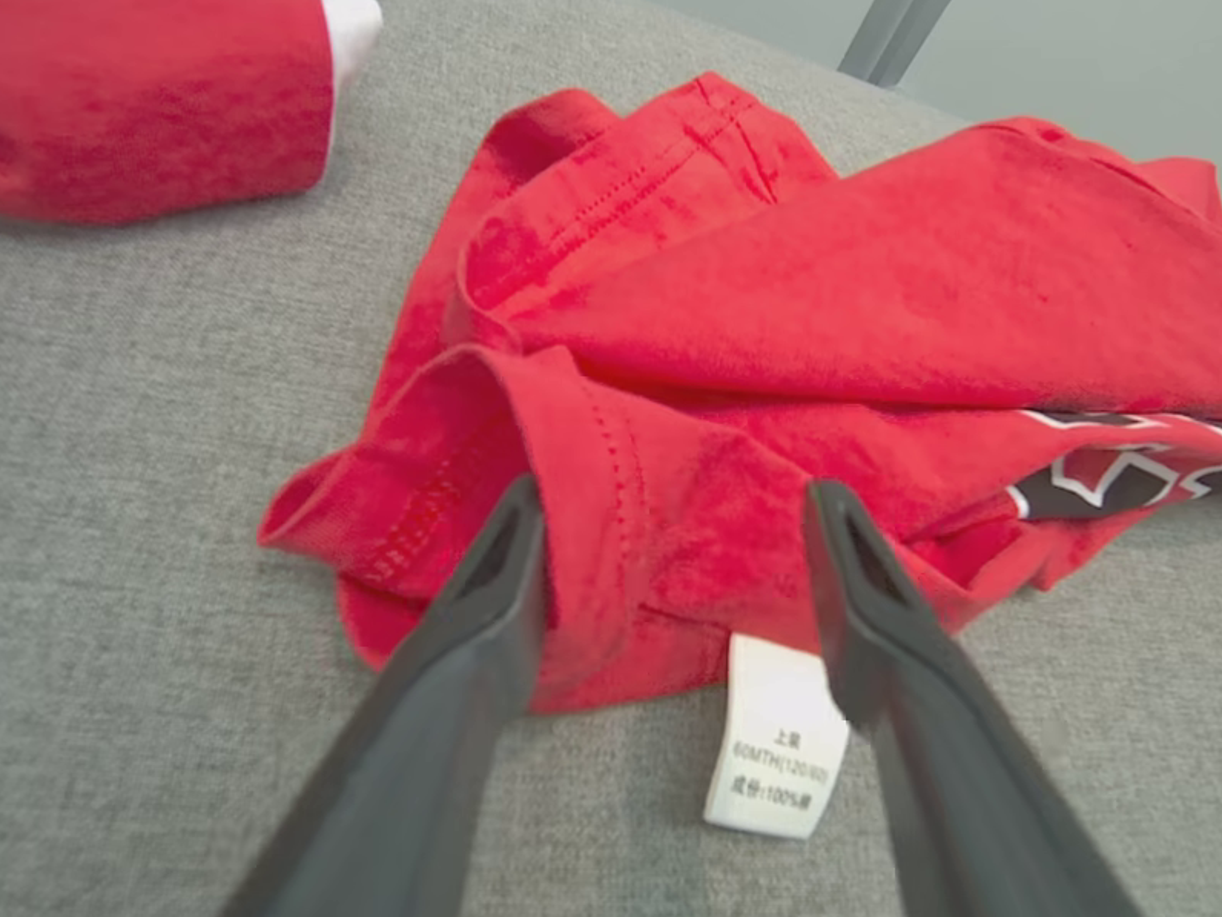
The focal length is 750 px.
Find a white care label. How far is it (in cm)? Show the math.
Pixel: (780, 756)
Edges: (766, 834), (795, 649)
Apparent size = √((795 - 766)² + (834 - 649)²) = 187 px
Actual size ≈ 3.1 cm
Depth = focal length × actual size / apparent size = 750 × 3.1 / 187 = 12.4 cm
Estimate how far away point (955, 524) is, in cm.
15.4
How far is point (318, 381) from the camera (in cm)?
13.9
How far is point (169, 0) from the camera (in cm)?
12.9
